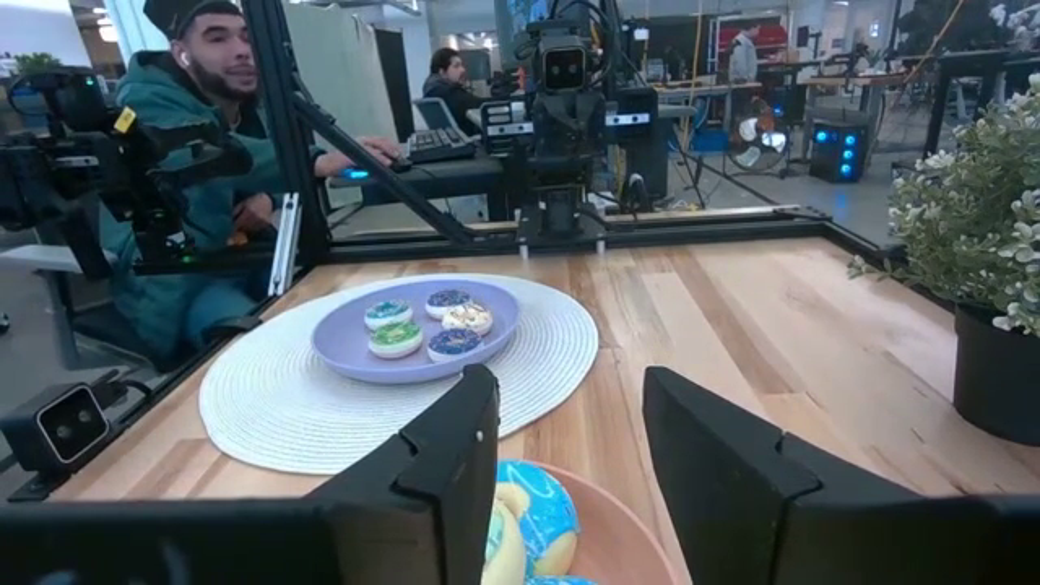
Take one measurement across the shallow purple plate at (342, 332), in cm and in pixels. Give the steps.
True size ≈ 18.5 cm
Edge pixels: (314, 348), (517, 316)
Size in the image = sqrt((517 - 314)^2 + (348 - 316)^2) = 206 px
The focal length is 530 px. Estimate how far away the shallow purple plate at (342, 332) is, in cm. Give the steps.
Distance = focal length * true size / size in the image = 530 * 18.5 / 206 = 47.6 cm
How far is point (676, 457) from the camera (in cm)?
8.9
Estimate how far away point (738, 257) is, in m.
0.675
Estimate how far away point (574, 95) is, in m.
0.547
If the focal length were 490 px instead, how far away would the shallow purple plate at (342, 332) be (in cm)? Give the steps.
Distance = focal length * true size / size in the image = 490 * 18.5 / 206 = 44.0 cm
